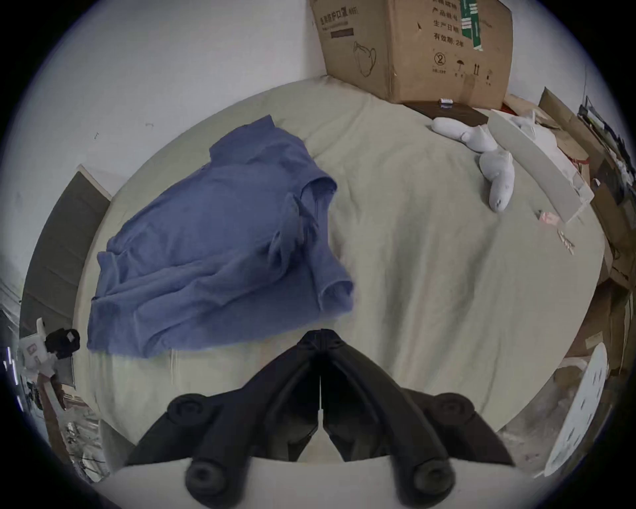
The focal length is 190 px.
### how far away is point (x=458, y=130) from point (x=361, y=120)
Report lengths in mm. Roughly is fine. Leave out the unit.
190

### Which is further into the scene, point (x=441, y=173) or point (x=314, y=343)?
point (x=441, y=173)

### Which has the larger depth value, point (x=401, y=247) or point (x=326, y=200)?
point (x=326, y=200)

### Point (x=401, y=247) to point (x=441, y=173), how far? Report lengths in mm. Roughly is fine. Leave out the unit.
144

